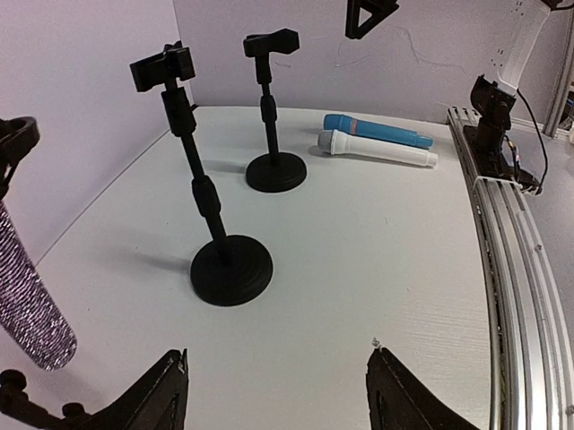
how far is pixel (363, 309) from pixel (501, 418) in real life
A: 211 mm B: 360 mm
-> A
Could you estimate how far pixel (245, 319) is from the camera?
A: 190 mm B: 618 mm C: 105 mm D: 342 mm
-> D
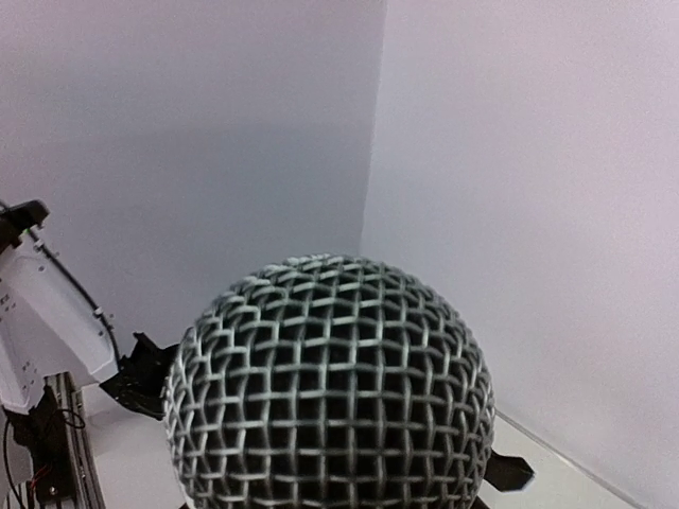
how far is pixel (168, 364) from pixel (210, 271) in real life
A: 243 mm B: 349 mm
-> B
Could you estimate how far pixel (210, 271) is from the camera?
A: 3599 mm B: 2109 mm C: 1235 mm D: 724 mm
-> D
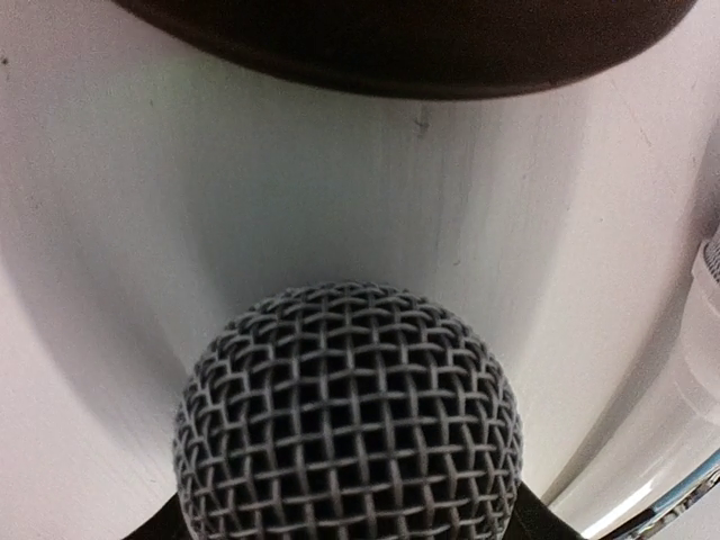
how far is pixel (566, 325) from pixel (385, 288) in real life
A: 54 mm B: 26 mm C: 110 mm
-> A
Could you estimate how far pixel (566, 325) is from the camera?
A: 42 mm B: 87 mm
-> B
